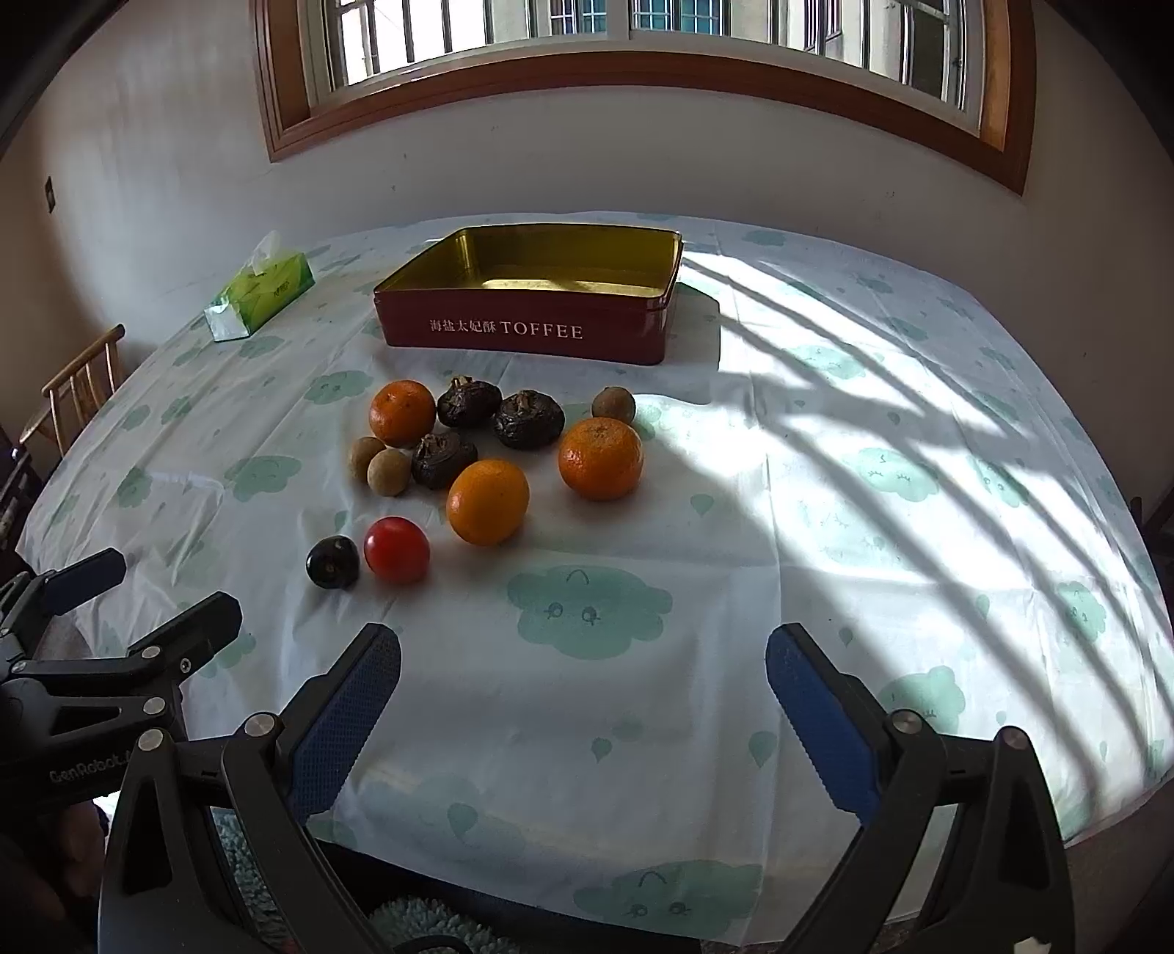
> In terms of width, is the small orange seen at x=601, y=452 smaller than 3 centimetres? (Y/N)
N
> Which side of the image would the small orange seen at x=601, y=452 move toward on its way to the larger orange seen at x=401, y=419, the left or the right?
left
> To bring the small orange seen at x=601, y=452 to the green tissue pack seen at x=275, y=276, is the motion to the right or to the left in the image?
left
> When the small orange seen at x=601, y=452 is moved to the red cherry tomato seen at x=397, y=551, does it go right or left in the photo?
left
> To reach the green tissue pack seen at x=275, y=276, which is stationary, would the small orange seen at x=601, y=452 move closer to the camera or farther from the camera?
farther
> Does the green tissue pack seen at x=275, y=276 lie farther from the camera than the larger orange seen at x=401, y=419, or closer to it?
farther
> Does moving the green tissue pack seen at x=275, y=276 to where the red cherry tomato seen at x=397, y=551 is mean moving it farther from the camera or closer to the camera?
closer
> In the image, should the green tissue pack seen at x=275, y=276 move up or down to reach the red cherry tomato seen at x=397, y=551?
down
